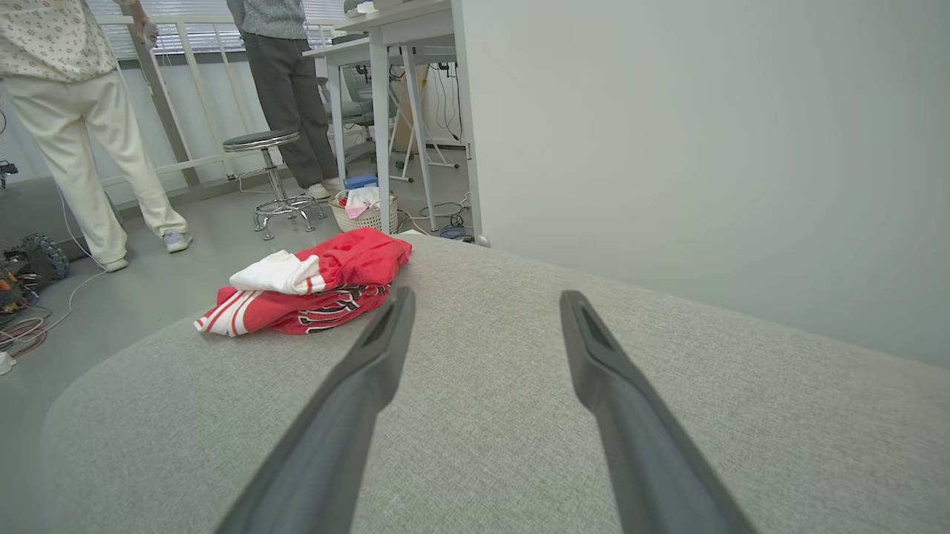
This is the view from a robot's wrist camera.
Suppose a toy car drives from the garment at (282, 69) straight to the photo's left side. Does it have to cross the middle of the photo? no
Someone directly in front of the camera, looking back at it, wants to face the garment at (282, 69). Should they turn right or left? right
